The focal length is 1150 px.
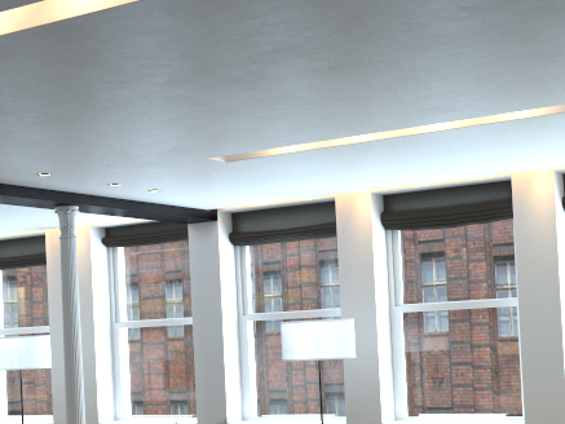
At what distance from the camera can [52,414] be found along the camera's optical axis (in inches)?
550

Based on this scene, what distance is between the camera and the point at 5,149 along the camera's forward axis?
803cm

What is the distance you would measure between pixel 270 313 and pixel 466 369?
7.56ft

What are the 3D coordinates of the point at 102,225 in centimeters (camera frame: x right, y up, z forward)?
(-212, -16, 1343)

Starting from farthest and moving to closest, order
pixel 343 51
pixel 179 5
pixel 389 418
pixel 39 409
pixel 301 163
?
pixel 39 409 > pixel 389 418 > pixel 301 163 > pixel 343 51 > pixel 179 5

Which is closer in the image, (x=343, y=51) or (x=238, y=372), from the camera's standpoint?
(x=343, y=51)

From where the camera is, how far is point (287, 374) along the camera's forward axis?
40.7 ft

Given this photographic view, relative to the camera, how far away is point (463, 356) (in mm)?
11453

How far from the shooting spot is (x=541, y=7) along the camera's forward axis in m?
5.30

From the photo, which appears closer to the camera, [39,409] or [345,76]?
[345,76]

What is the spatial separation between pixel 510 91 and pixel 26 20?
3.20 meters

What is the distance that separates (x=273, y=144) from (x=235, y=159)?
2.47ft

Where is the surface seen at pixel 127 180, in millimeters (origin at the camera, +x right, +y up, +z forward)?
(-1339, 273, 9875)

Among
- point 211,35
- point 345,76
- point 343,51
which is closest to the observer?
point 211,35

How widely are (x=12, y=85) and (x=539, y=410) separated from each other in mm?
6462

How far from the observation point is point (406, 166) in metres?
9.98

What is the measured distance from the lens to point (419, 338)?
38.4 feet

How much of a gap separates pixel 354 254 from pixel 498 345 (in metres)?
1.69

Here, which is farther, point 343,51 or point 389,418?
point 389,418

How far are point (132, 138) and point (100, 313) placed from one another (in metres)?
5.89

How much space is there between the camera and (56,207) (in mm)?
10598

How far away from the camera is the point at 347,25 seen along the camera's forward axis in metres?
5.38

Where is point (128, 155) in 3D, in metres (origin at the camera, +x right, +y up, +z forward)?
(-1.16, 0.42, 8.61)
